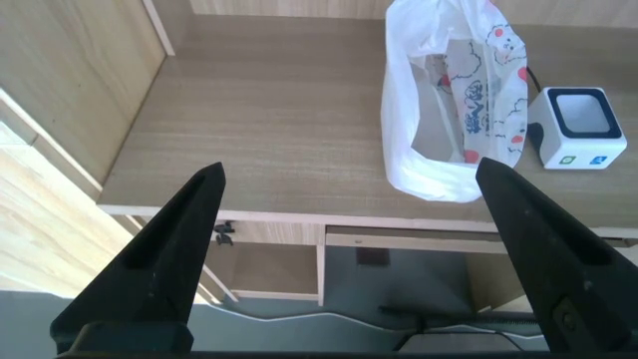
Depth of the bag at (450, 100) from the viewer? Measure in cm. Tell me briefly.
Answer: Depth: 56.0 cm.
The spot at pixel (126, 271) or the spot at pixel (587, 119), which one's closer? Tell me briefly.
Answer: The spot at pixel (126, 271) is in front.
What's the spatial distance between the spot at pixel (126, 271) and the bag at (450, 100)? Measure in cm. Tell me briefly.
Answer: Approximately 57.7 cm.
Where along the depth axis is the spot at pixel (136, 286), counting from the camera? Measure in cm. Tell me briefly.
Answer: It's about 7.5 cm away.
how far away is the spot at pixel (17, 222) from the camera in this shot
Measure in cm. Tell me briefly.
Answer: The camera is 55.7 cm from the spot at pixel (17, 222).
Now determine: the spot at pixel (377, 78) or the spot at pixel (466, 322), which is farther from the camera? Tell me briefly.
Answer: The spot at pixel (466, 322) is further.
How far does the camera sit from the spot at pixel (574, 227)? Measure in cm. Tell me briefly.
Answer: The spot at pixel (574, 227) sits about 8.8 cm away.
